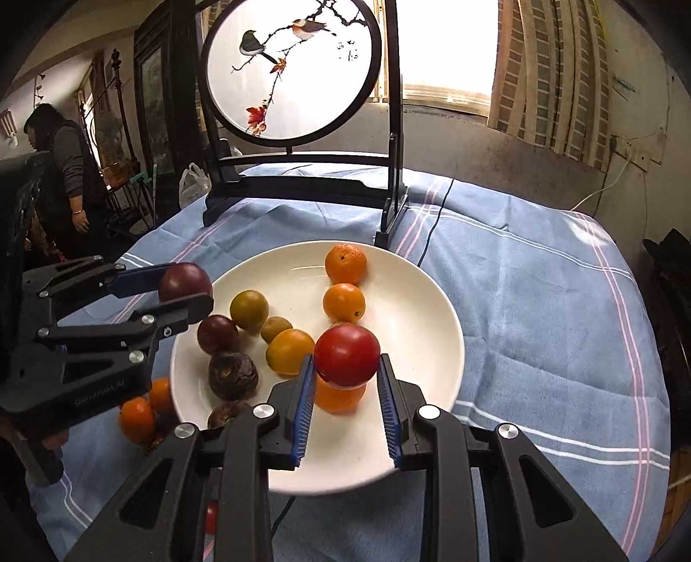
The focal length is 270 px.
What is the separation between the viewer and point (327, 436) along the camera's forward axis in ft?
0.575

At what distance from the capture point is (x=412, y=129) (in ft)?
2.789

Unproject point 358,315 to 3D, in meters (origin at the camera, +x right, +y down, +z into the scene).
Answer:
(0.010, 0.018, 0.232)

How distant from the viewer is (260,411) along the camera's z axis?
7.5cm

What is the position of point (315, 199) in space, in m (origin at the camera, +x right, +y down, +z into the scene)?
(-0.051, -0.152, 0.403)

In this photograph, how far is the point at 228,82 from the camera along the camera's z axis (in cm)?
29.2

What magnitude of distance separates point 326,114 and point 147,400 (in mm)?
401

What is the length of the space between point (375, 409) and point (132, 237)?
266.3 cm

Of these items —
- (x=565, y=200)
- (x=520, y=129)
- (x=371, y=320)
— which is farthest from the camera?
(x=565, y=200)

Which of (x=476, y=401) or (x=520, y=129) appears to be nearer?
(x=476, y=401)

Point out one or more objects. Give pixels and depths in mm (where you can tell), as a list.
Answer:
- black-framed round bird screen (290, 65)
- person (65, 173)
- dark purple plum (185, 281): 140 mm
- white plate (415, 303): 249 mm
- red tomato (347, 355): 109 mm
- dark purple fruit (217, 334): 206 mm

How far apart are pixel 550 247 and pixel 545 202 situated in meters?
0.662

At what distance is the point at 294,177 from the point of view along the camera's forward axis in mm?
401

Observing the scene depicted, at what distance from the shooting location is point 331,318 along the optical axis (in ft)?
0.782

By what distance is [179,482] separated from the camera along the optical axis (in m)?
0.041

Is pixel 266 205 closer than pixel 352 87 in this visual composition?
No

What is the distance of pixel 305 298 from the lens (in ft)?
0.917

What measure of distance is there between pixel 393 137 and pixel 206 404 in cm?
35.3
